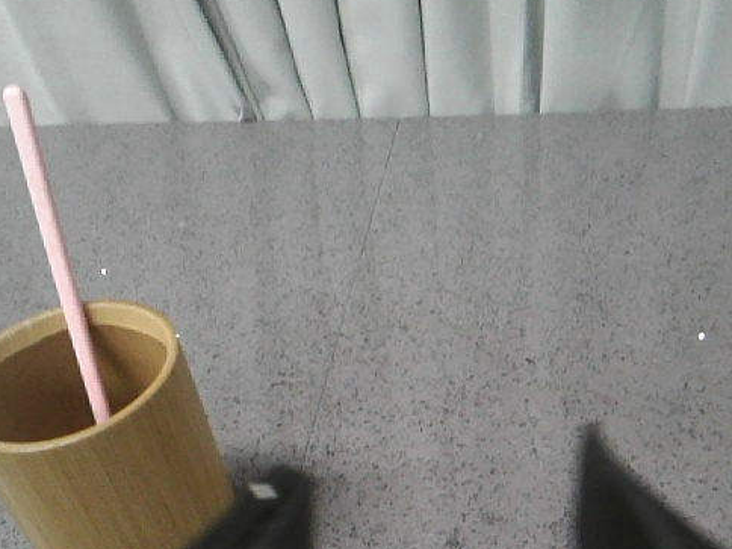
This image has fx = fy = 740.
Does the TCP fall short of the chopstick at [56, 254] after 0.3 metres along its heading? no
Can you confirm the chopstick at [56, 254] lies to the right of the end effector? no
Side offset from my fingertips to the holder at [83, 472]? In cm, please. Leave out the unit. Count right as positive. -12.1
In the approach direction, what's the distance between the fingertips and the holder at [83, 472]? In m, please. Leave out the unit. 0.123
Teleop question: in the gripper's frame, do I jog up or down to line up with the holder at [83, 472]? down
